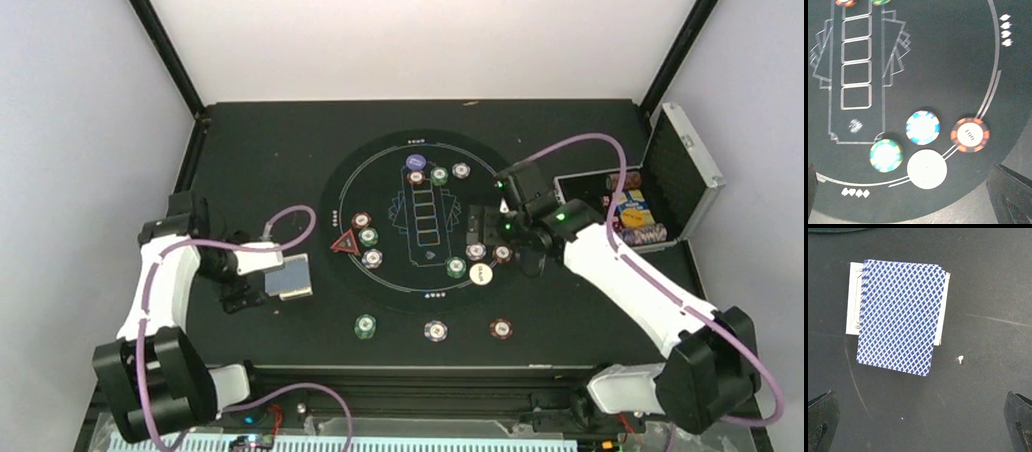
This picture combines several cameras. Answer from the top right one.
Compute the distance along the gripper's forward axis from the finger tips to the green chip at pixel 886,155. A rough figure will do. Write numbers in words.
one hundred fourteen millimetres
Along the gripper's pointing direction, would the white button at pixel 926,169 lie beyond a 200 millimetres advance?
no
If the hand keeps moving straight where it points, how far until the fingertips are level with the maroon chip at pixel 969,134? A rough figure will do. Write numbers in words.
one hundred eleven millimetres
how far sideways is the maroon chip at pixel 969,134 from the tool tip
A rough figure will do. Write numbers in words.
seventy-nine millimetres right
